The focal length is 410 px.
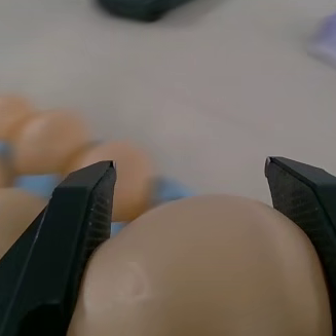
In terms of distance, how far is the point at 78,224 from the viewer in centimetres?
7.1

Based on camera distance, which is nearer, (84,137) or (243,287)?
(243,287)

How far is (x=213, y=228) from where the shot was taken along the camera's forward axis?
0.226 ft

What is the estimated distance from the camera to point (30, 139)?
215mm

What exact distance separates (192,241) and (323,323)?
2.3 cm

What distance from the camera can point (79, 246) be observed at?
0.067 metres

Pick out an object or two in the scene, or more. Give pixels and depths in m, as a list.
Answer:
- egg (195, 301): 0.061 m

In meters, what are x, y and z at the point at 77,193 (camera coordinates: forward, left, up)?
(0.077, 0.017, -0.005)

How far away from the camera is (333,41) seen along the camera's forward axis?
391mm

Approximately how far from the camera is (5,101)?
0.779ft

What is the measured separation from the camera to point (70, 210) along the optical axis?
0.241ft

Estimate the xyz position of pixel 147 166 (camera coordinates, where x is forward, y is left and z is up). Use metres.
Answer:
(0.200, 0.010, 0.001)

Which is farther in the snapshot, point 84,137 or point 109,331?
point 84,137

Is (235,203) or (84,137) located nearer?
(235,203)

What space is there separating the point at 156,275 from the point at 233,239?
0.55 inches

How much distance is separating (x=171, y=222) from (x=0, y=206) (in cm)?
11.3

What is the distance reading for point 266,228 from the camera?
6.9 centimetres
